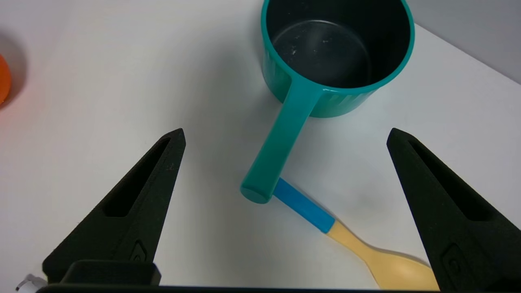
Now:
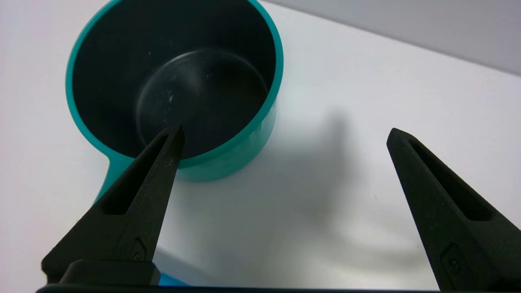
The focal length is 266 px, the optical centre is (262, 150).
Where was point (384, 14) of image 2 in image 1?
[455, 39]
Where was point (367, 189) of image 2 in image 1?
hidden
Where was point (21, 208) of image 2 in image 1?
[160, 121]
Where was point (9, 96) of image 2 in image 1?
[152, 33]
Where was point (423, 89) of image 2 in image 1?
[474, 104]
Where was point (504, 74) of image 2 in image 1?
out of view
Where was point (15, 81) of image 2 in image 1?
[157, 22]
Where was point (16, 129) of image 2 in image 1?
[157, 60]
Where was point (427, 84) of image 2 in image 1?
[477, 101]
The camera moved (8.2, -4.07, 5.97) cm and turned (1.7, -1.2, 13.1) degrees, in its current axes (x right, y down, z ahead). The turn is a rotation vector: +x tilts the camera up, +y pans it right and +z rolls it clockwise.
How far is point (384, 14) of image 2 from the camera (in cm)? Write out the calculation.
In image 1: (455, 39)
Lens distortion: small
With the camera's turn undone = (455, 39) rotated by (-1.7, 1.2, -13.1) degrees = (431, 5)
Shift in x = 431 - 384 = 47 px
Pixels from centre = 431 - 262 = 169 px
Depth = (focal length * move right - pixels from centre * move ahead) / shift = (266 * 8.2 - 169 * 5.97) / 47 = (2181.2 - 1008.93) / 47 = 1172.27 / 47 = 24.9 cm
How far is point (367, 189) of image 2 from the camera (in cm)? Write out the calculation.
In image 1: hidden, so can't triangulate
Estimated depth ~ 19.2 cm
